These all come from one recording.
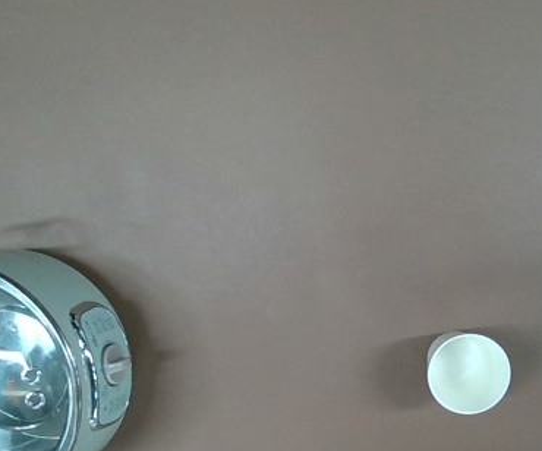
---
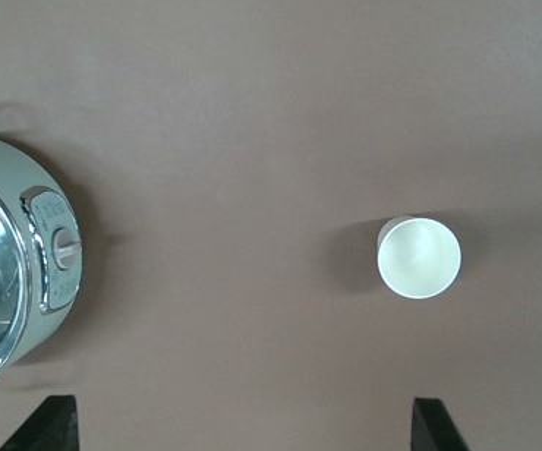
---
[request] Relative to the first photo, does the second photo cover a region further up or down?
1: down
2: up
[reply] 1
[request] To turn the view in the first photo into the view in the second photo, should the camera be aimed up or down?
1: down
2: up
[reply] 1
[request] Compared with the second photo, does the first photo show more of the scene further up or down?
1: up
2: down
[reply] 1
